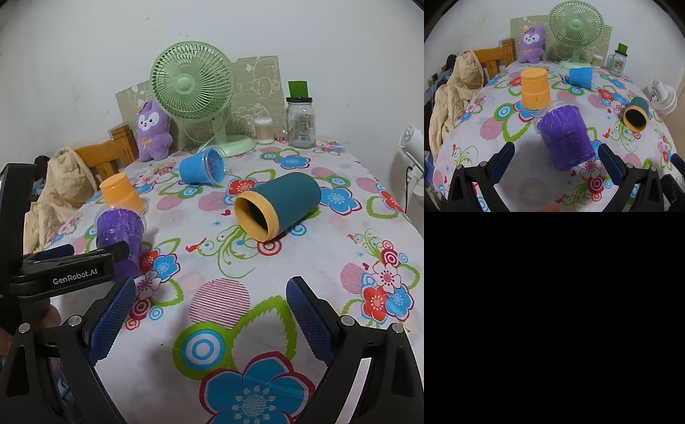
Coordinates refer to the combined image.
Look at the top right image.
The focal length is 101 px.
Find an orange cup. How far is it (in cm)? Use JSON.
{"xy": [535, 90], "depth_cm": 18.3}
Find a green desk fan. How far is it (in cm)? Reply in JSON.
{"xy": [576, 31], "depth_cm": 26.7}
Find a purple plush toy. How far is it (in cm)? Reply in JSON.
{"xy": [532, 46], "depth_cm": 40.4}
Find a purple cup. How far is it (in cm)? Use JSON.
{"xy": [565, 137], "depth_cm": 10.9}
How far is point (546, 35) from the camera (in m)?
0.43
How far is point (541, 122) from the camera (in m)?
0.13
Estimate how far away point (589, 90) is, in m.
0.30
